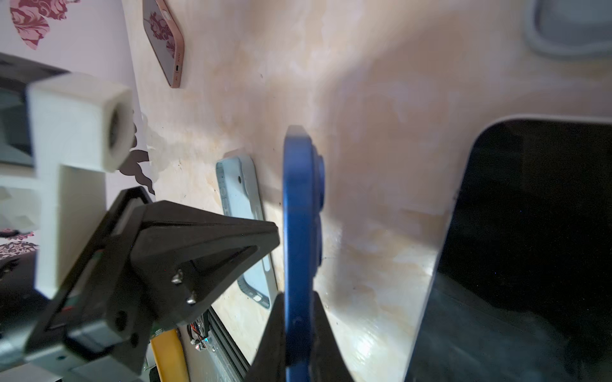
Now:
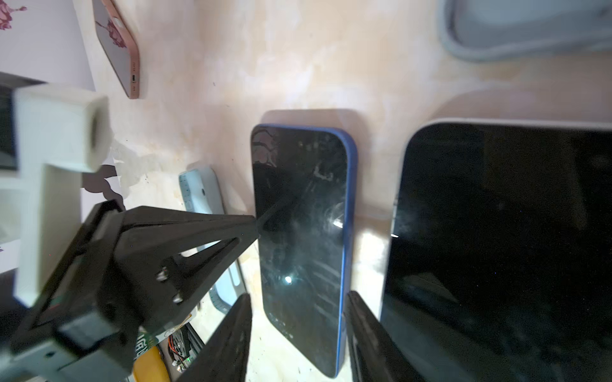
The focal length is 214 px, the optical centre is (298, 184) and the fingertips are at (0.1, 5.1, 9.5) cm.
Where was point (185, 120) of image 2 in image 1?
[226, 110]
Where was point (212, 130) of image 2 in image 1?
[255, 120]
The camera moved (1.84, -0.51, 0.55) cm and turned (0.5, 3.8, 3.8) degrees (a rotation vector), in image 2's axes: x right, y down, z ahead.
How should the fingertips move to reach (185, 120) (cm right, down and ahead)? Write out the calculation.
Match in image 1: (226, 110)
Lens distortion: small
Corrected for the turn = (226, 110) rotated by (-0.5, -3.8, -3.8) degrees = (205, 116)
Shift in x = 205 − 185 = 20 px
Pixels from centre = 205 − 298 = -93 px
Depth = (focal length × move right − pixels from centre × move ahead) / shift = (214 × 1.84 − (-93) × 0.55) / 20 = (393.76 − (-51.15)) / 20 = 444.91 / 20 = 22.2 cm
Right of the camera ≈ -11.7 cm
Down from the camera ≈ -6.1 cm
From the fingertips = (right, down, depth) − fingertips = (-11.7, -6.1, 22.2) − (0.1, 5.1, 9.5) = (-11.8, -11.2, 12.7) cm
Would the fingertips close on that exact spot? no
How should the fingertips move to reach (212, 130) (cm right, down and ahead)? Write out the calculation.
Match in image 1: (255, 120)
Lens distortion: small
Corrected for the turn = (255, 120) rotated by (-0.5, -3.8, -3.8) degrees = (236, 125)
Shift in x = 236 − 212 = 24 px
Pixels from centre = 236 − 298 = -62 px
Depth = (focal length × move right − pixels from centre × move ahead) / shift = (214 × 1.84 − (-62) × 0.55) / 24 = (393.76 − (-34.1)) / 24 = 427.86 / 24 = 17.8 cm
Right of the camera ≈ -7.1 cm
Down from the camera ≈ -4.1 cm
From the fingertips = (right, down, depth) − fingertips = (-7.1, -4.1, 17.8) − (0.1, 5.1, 9.5) = (-7.2, -9.2, 8.3) cm
Would the fingertips close on that exact spot? no
